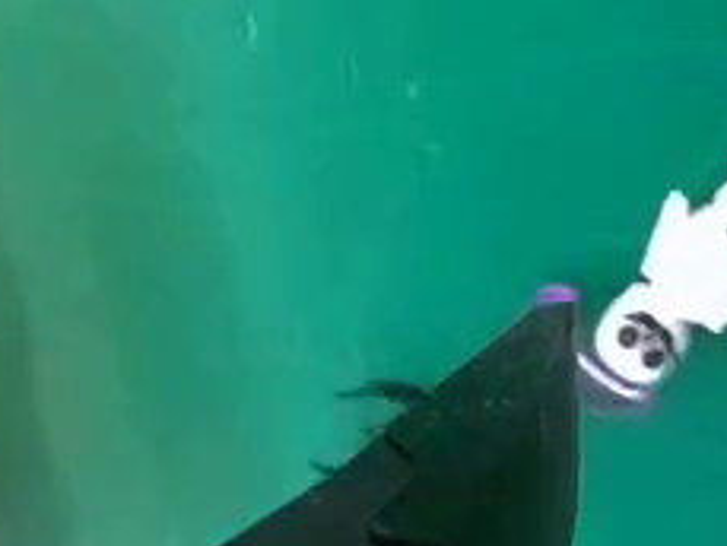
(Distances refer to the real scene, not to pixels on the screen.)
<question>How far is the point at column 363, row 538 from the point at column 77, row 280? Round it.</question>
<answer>13 centimetres</answer>
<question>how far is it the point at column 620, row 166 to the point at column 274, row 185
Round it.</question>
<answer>5 centimetres</answer>
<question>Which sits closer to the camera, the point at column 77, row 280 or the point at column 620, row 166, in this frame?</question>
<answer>The point at column 620, row 166</answer>
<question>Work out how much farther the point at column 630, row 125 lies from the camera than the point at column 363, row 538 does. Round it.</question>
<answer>8 centimetres</answer>
